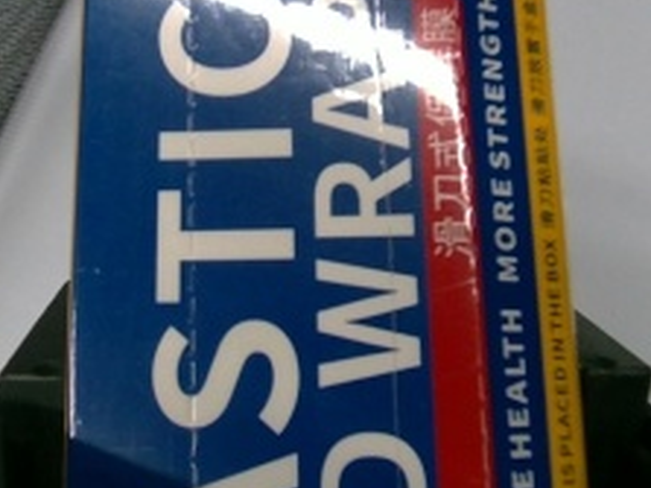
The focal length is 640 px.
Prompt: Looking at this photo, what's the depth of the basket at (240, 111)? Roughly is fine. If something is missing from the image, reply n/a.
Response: n/a

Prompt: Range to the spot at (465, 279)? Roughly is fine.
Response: 72 millimetres

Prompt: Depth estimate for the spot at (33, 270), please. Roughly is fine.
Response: 248 millimetres

